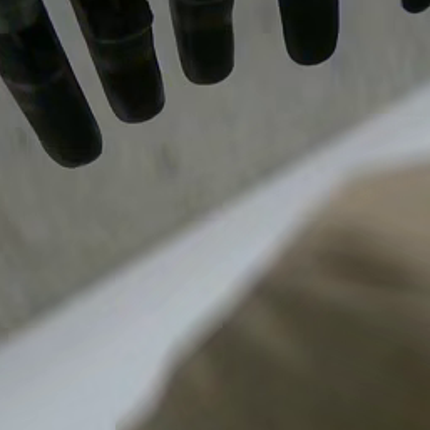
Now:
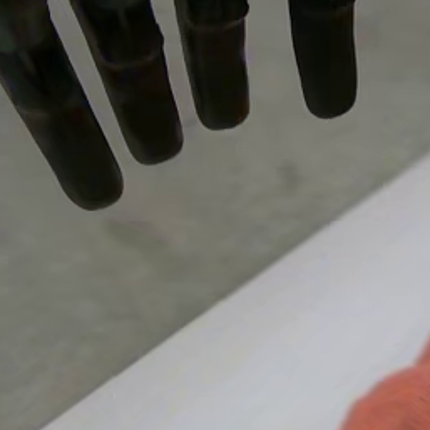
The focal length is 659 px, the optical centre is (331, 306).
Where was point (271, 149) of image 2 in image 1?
[145, 134]
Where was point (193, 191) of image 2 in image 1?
[50, 177]
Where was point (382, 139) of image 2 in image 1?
[274, 127]
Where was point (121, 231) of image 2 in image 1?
out of view
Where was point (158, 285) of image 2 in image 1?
[8, 277]
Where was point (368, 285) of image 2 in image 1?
[204, 288]
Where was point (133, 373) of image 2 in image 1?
out of view
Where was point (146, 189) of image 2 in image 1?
out of view
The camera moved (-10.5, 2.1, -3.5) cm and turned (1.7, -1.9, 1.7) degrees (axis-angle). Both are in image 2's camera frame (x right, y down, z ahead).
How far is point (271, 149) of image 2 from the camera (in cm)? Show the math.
Match in image 1: (145, 134)
Lens distortion: small
Without the rotation = (145, 134) rotated by (-1.7, 1.9, -1.7) degrees = (165, 161)
Disparity in x = 165 - 271 = -106 px
Pixels from centre = 165 - 331 = -166 px
Depth = (focal length * move right - pixels from centre * move ahead) / disparity = (659 * (-10.5) - (-166) * (-3.5)) / (-106) = (-6919.5 - 581) / (-106) = -7500.5 / (-106) = 70.8 cm
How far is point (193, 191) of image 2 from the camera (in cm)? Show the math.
Match in image 1: (50, 177)
Lens distortion: small
Without the rotation = (50, 177) rotated by (-1.7, 1.9, -1.7) degrees = (74, 207)
Disparity in x = 74 - 193 = -119 px
Pixels from centre = 74 - 331 = -257 px
Depth = (focal length * move right - pixels from centre * move ahead) / disparity = (659 * (-10.5) - (-257) * (-3.5)) / (-119) = (-6919.5 - 899.5) / (-119) = -7819 / (-119) = 65.7 cm
